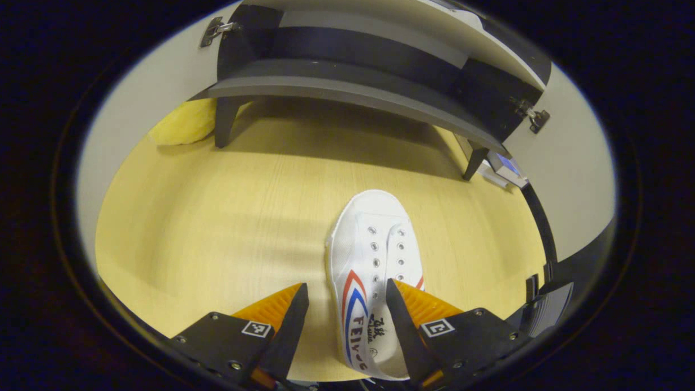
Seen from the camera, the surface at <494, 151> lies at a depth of 0.22 meters.
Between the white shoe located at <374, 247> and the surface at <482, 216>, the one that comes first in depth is the white shoe located at <374, 247>.
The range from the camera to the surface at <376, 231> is 0.16 meters.
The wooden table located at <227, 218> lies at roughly 0.17 meters from the camera.
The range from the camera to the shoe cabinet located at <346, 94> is 0.16 meters.
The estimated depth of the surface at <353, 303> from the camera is 0.12 meters.
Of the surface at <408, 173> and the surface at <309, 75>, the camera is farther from the surface at <408, 173>.
